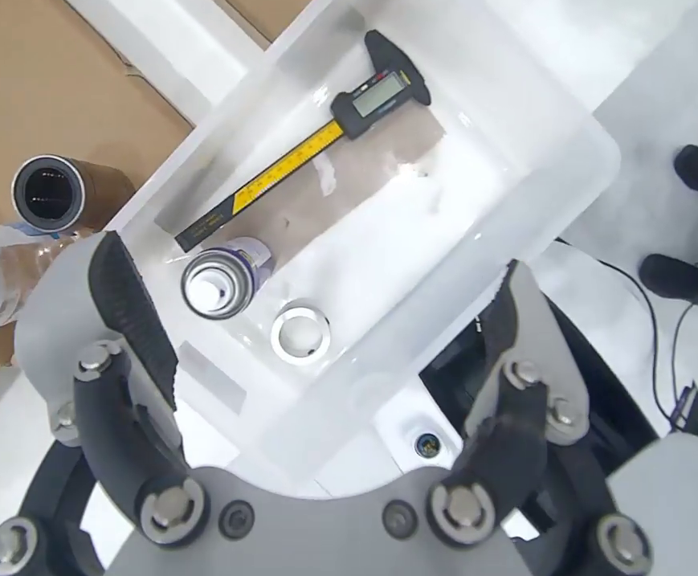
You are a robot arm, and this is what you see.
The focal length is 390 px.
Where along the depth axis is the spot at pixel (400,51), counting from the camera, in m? 0.281 m.
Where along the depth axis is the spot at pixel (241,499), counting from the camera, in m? 0.064 m.
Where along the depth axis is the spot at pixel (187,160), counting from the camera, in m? 0.213 m.
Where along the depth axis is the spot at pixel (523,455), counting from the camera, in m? 0.077 m.
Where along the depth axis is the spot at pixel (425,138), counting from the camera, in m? 0.307 m.
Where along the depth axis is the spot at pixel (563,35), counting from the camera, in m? 0.299 m.
